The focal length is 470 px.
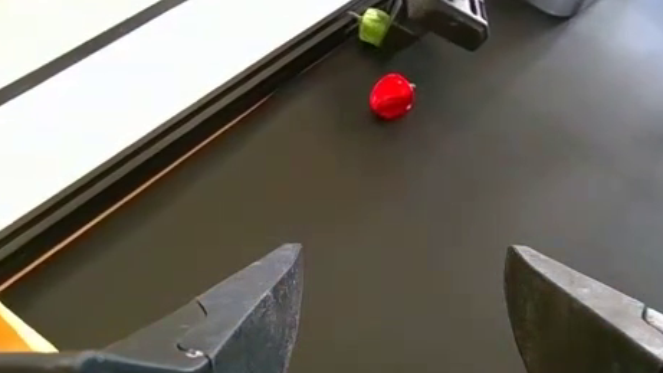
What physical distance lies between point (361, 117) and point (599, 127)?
0.630 ft

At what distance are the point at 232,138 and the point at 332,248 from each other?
121mm

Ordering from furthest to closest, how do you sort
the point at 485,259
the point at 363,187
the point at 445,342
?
the point at 363,187, the point at 485,259, the point at 445,342

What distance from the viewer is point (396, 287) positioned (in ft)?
0.980

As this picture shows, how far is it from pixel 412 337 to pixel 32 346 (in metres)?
0.196

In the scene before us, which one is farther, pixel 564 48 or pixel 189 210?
pixel 564 48

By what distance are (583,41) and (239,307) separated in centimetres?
44.8

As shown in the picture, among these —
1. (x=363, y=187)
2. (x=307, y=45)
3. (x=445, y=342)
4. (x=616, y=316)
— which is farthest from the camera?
(x=307, y=45)

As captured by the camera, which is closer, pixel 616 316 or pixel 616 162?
pixel 616 316

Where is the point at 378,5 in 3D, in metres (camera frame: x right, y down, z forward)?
(0.044, -0.167, 0.428)

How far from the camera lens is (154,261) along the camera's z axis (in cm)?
31.3

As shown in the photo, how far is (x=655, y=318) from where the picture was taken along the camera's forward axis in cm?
6.7

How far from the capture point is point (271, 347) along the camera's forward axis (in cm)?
8.6

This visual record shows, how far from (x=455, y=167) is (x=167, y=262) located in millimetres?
213

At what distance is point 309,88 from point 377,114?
65 mm

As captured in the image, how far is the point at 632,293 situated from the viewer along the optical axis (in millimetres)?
290

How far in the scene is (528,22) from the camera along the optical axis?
43.0 centimetres

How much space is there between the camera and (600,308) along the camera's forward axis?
7.0cm

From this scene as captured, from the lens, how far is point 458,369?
27.0cm

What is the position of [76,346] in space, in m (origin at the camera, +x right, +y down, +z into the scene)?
(-0.152, 0.095, 0.286)

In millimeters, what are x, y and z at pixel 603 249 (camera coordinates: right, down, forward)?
(187, 43, 306)

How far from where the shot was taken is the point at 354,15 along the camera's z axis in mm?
414

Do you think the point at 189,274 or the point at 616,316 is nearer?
the point at 616,316
